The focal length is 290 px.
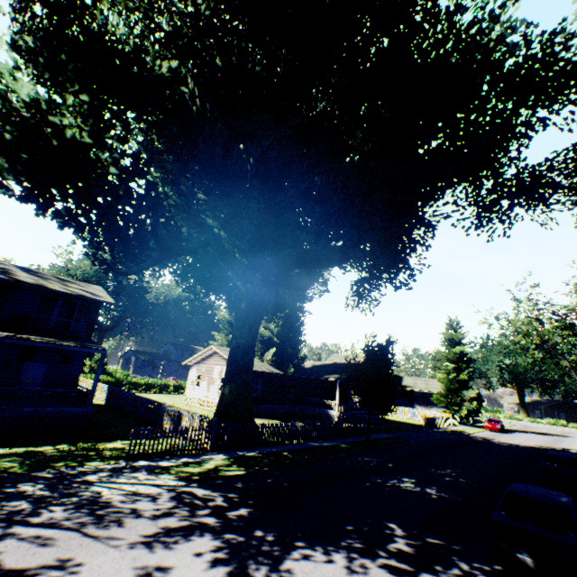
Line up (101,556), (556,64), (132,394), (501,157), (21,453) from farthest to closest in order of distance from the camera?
(132,394)
(501,157)
(556,64)
(21,453)
(101,556)

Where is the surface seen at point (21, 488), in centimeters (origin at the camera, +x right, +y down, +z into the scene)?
(-785, 587, 848)

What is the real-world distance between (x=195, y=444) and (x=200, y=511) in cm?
762

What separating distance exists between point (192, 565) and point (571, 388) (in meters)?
88.4

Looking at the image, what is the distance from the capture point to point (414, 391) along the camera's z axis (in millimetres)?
50281

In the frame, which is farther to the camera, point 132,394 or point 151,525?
point 132,394

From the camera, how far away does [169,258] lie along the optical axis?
15.4 m

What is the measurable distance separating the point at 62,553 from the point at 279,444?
12696mm

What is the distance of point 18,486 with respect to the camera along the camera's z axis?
8.59 metres

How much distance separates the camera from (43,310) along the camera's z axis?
23516mm

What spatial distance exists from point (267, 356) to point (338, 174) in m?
21.6

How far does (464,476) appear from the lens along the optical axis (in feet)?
49.2

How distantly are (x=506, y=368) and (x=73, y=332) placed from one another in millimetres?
90672

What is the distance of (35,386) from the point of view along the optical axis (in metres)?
18.9

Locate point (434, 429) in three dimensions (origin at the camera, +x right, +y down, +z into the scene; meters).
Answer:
(16.61, 16.09, 32.91)

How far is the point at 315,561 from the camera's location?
21.6ft

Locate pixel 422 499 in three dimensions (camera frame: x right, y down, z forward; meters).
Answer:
(5.18, 8.15, 11.17)

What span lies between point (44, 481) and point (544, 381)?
296 feet

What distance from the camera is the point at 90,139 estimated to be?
12203 millimetres

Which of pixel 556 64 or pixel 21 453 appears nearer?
pixel 21 453

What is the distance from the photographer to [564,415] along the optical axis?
72688mm

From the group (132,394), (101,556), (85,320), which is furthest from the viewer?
(132,394)
